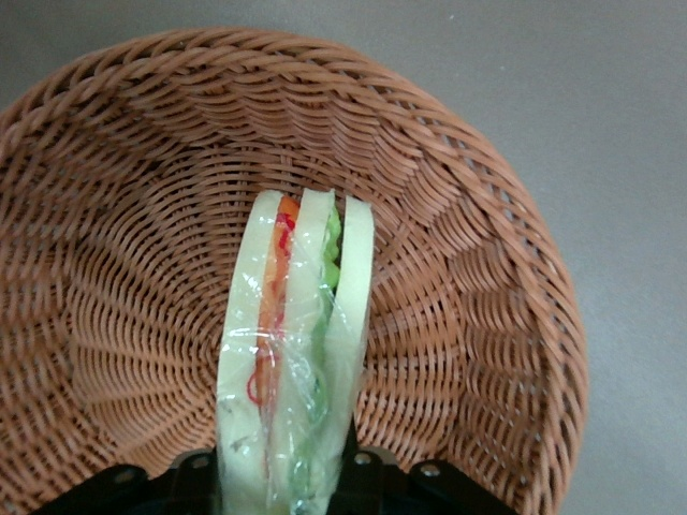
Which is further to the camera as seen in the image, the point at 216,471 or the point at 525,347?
the point at 525,347

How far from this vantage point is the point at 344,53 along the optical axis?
147 mm

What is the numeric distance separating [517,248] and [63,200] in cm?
20.2

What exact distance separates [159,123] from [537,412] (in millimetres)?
200

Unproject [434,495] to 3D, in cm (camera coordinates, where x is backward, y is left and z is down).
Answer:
(-10.1, -2.1, 5.7)

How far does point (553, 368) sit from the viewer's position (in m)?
0.156

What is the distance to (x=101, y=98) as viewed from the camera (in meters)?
0.162

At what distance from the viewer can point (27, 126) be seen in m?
0.162

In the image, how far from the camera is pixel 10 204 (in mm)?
183

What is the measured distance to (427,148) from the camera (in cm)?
14.7

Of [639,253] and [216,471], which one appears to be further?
[639,253]

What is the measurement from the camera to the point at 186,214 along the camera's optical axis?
0.205 m

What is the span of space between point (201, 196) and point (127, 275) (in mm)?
57

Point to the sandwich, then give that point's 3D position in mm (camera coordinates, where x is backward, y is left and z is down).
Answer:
(295, 334), at (-127, 15, 22)

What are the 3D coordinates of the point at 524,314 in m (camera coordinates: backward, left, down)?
(-0.160, -0.069, 0.020)

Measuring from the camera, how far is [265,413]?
12.0cm

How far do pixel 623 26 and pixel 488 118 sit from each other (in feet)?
0.226

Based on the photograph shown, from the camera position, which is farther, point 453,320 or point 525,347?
point 453,320
